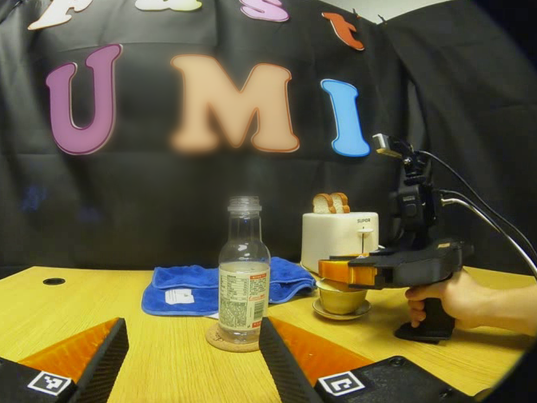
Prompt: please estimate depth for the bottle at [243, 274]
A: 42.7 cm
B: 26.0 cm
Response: B: 26.0 cm

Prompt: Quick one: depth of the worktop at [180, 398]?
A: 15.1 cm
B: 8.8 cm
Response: A: 15.1 cm

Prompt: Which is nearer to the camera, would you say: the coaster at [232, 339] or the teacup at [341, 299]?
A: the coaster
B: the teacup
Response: A: the coaster

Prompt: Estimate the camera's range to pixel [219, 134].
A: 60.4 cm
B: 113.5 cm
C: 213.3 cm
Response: A: 60.4 cm

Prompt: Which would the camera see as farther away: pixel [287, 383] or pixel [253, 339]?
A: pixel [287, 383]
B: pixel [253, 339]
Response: B: pixel [253, 339]

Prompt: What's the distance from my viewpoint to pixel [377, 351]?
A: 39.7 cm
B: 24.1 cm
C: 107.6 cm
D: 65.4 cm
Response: B: 24.1 cm

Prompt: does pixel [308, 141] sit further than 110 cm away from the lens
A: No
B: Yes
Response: A: No

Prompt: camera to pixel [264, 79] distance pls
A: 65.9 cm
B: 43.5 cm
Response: A: 65.9 cm

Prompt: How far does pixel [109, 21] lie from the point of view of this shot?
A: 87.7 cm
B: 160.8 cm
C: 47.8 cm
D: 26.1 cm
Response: C: 47.8 cm

